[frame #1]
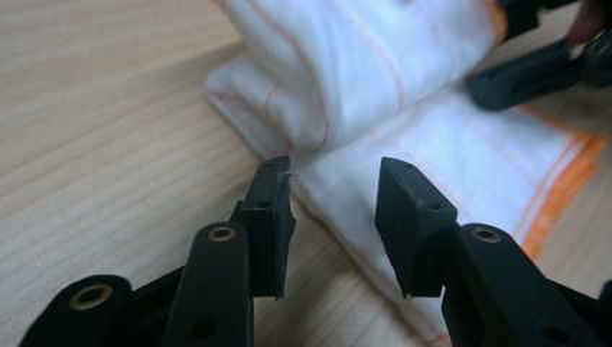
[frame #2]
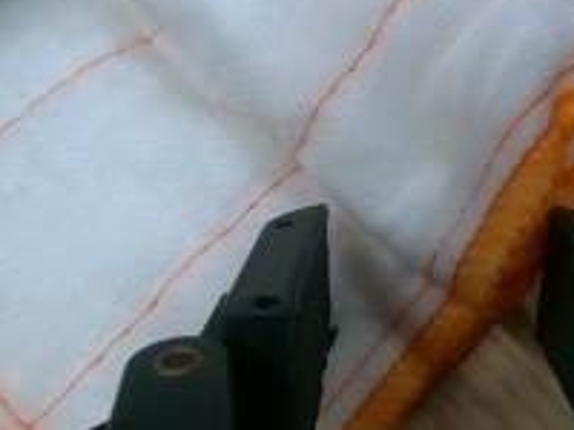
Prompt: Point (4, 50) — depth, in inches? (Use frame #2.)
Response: 5.3 in

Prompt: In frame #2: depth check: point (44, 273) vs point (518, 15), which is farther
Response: point (44, 273)

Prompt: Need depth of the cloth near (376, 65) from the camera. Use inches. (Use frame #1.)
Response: 4.7 in

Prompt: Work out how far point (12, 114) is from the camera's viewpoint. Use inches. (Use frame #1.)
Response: 4.6 in

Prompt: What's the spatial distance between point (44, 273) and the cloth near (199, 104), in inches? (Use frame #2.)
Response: 1.5 in

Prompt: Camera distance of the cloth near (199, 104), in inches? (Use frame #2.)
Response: 4.6 in

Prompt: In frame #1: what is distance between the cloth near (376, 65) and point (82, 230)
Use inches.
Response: 4.7 in

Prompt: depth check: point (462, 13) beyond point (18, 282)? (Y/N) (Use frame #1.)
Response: Y

